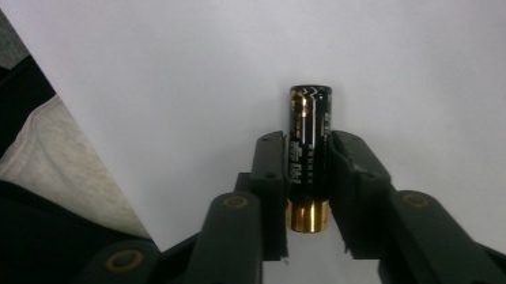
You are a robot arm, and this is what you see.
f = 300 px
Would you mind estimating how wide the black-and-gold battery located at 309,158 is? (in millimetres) 12
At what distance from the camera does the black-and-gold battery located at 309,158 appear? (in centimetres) 9.0
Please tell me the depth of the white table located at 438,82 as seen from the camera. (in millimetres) 103
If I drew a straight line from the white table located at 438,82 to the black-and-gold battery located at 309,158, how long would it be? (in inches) 2.2
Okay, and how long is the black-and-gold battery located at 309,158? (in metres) 0.045
